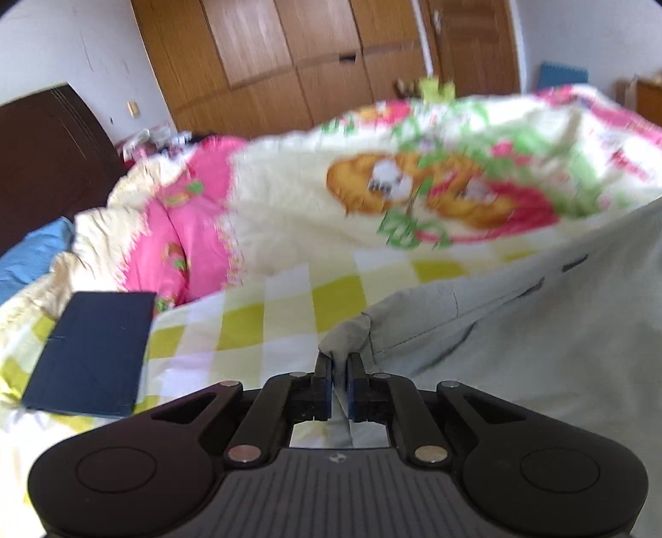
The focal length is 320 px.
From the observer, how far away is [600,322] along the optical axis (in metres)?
0.193

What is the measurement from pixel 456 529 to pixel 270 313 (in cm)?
31.4

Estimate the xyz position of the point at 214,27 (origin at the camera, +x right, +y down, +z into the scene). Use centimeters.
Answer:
(-70.3, -145.6, 140.1)

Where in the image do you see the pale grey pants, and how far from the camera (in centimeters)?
(526,330), 20.9 centimeters

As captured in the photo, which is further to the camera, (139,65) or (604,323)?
(139,65)

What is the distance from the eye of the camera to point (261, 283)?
37.7 centimetres

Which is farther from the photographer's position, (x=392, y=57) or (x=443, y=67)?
(x=443, y=67)

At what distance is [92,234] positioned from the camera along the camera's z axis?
0.479m

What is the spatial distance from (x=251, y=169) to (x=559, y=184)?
60.0 cm

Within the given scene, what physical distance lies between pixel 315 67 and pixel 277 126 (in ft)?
1.477

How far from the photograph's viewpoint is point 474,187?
1.448ft

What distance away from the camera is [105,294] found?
416 millimetres

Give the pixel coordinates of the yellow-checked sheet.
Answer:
[257,313]

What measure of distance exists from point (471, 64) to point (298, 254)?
2771 millimetres

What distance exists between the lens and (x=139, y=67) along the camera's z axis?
1335 mm

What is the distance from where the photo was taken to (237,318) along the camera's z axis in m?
0.345

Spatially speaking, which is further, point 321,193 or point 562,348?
point 321,193

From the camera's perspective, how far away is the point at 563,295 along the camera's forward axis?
21.9 centimetres

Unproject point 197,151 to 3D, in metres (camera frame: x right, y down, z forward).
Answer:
(-0.421, -0.372, 0.891)
